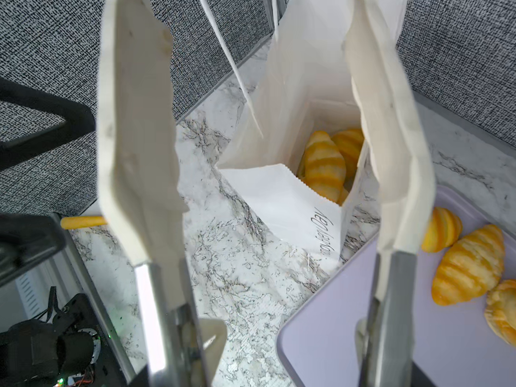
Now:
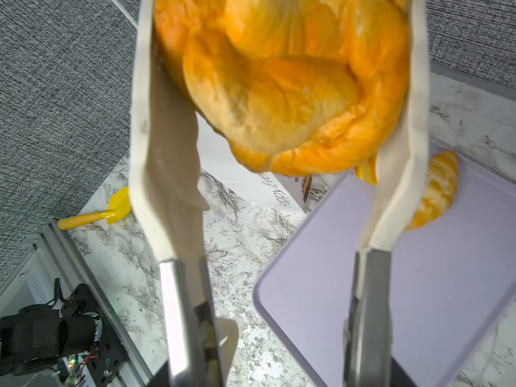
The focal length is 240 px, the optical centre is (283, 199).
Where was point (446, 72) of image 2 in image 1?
[493, 141]
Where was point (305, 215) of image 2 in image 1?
[338, 263]
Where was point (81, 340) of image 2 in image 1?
[80, 361]
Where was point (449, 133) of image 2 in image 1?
[494, 205]
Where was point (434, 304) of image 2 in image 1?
[468, 384]
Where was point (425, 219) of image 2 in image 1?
[470, 295]
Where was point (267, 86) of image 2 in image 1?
moved
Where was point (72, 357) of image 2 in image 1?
[61, 376]
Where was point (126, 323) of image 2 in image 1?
[128, 347]
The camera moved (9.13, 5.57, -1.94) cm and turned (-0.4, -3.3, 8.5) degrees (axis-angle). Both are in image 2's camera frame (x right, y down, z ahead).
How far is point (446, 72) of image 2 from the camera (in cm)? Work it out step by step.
Same point in image 1: (493, 141)
Lens distortion: small, but non-square pixels can throw off triangulation
Depth: about 42.8 cm
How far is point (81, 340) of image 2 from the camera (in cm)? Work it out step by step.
Same point in image 1: (80, 361)
Lens distortion: small, but non-square pixels can throw off triangulation
Depth: about 43.7 cm
